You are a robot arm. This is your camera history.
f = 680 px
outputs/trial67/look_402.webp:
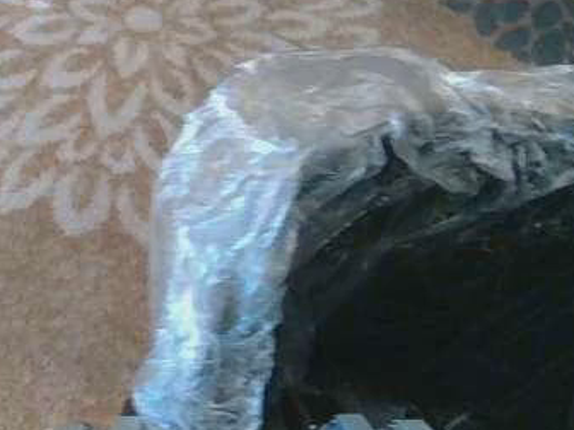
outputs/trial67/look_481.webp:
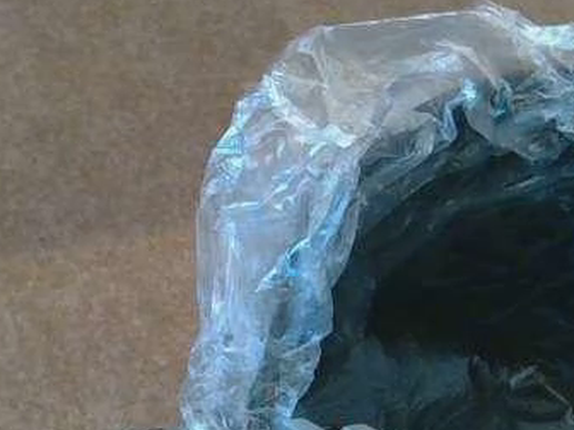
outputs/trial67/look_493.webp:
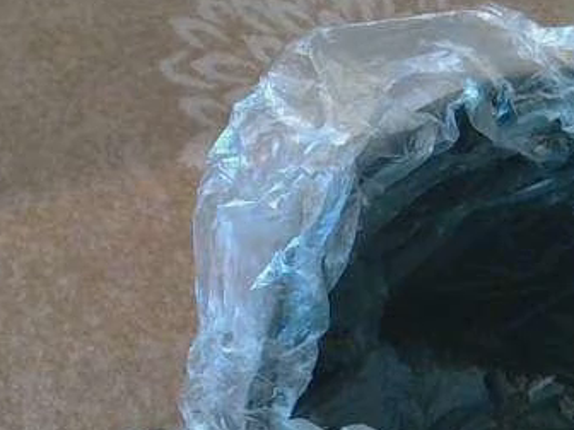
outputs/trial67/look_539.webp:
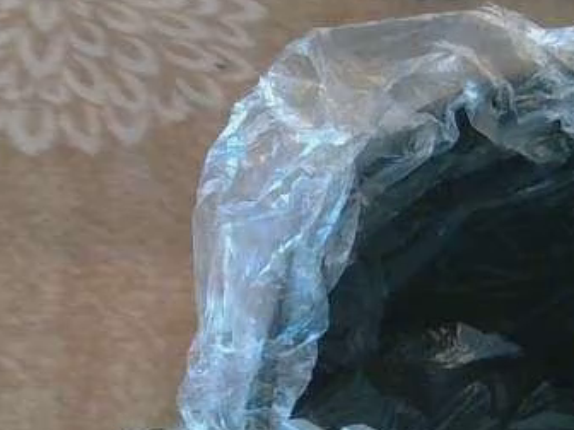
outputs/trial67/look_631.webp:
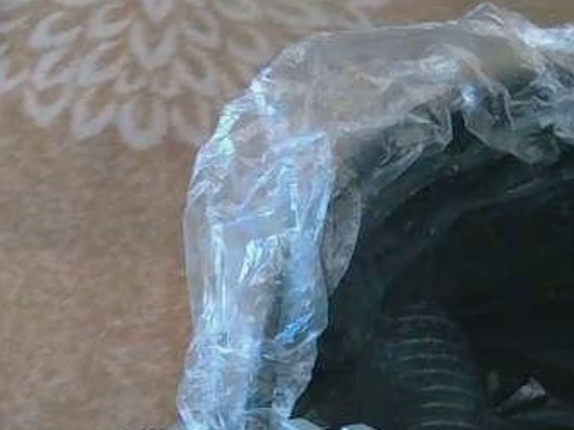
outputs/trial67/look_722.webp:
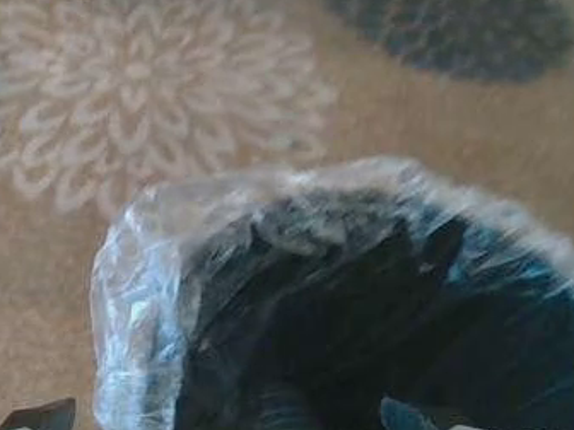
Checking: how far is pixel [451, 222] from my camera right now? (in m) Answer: About 0.339 metres.
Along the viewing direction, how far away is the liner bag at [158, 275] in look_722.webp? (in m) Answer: About 0.249 metres.
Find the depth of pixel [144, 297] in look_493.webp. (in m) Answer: About 0.479 metres.
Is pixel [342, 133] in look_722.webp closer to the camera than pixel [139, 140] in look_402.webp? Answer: No.
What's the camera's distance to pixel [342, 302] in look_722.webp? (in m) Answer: About 0.340 metres.
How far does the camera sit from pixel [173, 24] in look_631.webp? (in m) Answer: About 0.637 metres.
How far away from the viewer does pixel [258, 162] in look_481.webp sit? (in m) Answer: About 0.163 metres.
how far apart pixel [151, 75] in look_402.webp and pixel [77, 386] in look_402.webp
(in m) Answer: About 0.267 metres.
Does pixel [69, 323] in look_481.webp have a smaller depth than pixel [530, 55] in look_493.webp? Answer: No.
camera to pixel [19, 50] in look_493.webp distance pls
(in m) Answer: About 0.557 metres.
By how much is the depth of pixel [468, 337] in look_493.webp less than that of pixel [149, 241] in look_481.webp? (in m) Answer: 0.291 metres.
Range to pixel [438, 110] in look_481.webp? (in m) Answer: About 0.169 metres.
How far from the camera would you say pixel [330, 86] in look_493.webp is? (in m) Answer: About 0.167 metres.
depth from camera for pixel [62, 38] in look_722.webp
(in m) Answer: About 0.766 metres.
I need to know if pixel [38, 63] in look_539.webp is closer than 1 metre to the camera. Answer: Yes.
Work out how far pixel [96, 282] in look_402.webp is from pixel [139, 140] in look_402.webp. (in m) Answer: About 0.127 metres.
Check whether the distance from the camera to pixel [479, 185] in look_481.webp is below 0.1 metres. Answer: No.
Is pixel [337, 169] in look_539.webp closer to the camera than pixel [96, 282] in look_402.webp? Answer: Yes.
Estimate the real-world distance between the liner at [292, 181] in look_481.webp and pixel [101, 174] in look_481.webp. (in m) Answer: About 0.443 metres.
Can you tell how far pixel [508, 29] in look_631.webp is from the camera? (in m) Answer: About 0.197 metres.
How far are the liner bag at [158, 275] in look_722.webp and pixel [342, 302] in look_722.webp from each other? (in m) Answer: About 0.120 metres.
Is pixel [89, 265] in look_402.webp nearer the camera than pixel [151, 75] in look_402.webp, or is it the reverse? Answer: Pixel [89, 265] in look_402.webp.
